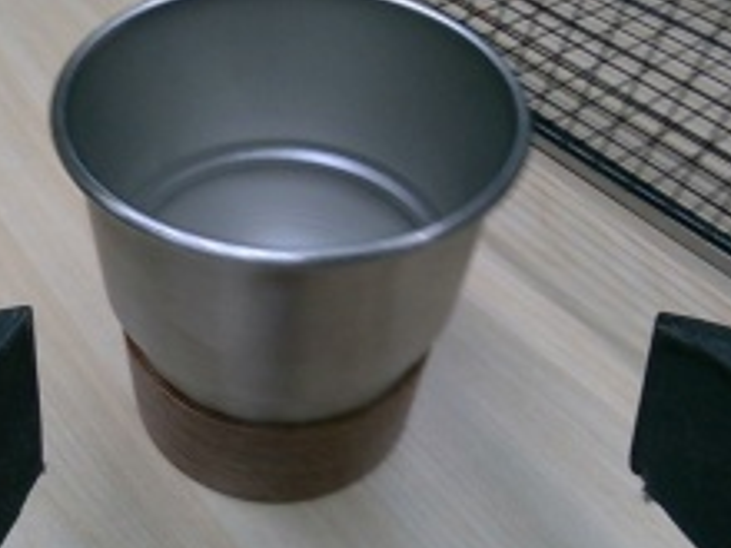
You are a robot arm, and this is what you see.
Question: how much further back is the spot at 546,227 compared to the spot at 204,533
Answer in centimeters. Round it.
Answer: 8 cm

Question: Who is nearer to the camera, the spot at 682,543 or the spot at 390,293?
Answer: the spot at 390,293

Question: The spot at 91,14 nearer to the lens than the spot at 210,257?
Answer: nope

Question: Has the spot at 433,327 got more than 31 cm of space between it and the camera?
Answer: nope

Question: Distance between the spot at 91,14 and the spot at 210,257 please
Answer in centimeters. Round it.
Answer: 24 cm

